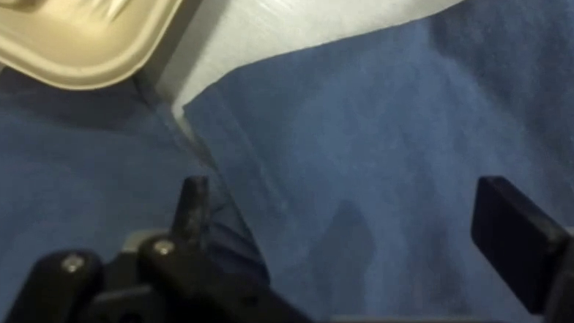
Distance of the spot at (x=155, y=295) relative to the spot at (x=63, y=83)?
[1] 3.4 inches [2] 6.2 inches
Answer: 1
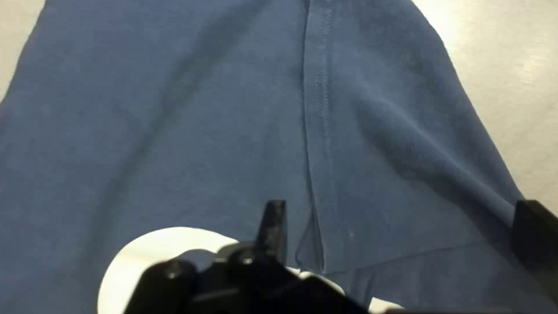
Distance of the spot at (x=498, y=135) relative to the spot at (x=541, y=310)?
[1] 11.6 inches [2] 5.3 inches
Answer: 2
